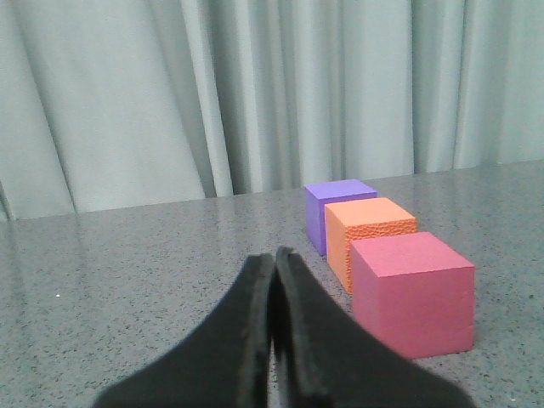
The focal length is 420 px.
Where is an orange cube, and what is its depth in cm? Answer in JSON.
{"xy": [371, 217], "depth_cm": 34.4}
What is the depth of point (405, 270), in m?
0.25
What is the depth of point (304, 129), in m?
0.67
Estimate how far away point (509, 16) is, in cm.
67.6
